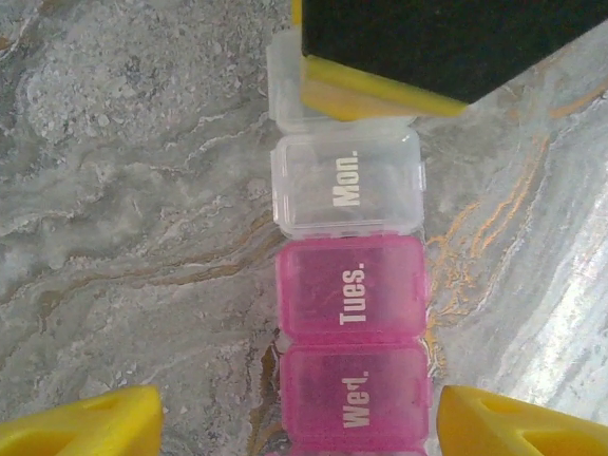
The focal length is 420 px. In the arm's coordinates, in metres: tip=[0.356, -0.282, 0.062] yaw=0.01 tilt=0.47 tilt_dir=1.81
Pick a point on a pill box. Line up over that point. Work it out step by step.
Pill box: pixel (349, 179)
Spot straight below the gripper: (308, 381)
Gap right in the picture ≈ 0.012 m
Gap up in the picture ≈ 0.055 m
Picture right, in the arm's axes = (cos(yaw), sin(yaw)) = (cos(0.01), sin(0.01)) = (1.000, 0.010)
Picture up, in the arm's axes = (-sin(yaw), cos(yaw)) = (-0.010, 1.000)
Move = gap right × picture right + gap up × picture up = 0.012 × (1.000, 0.010) + 0.055 × (-0.010, 1.000) = (0.011, 0.055) m
New position = tip + move = (0.356, -0.282) + (0.011, 0.055) = (0.367, -0.227) m
Length of the move = √(0.011² + 0.055²) = 0.056 m
Lined up already (within 0.02 m)? 0.056 ≥ 0.02, so no
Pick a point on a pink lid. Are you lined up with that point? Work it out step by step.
Pink lid: pixel (347, 285)
Spot straight below the gripper: (308, 381)
Gap right in the picture ≈ 0.011 m
Gap up in the picture ≈ 0.027 m
Picture right, in the arm's axes = (cos(yaw), sin(yaw)) = (cos(0.01), sin(0.01)) = (1.000, 0.010)
Picture up, in the arm's axes = (-sin(yaw), cos(yaw)) = (-0.010, 1.000)
Move = gap right × picture right + gap up × picture up = 0.011 × (1.000, 0.010) + 0.027 × (-0.010, 1.000) = (0.011, 0.027) m
New position = tip + move = (0.356, -0.282) + (0.011, 0.027) = (0.367, -0.255) m
Length of the move = √(0.011² + 0.027²) = 0.029 m
Lined up (within 0.02 m)? 0.029 ≥ 0.02, so no
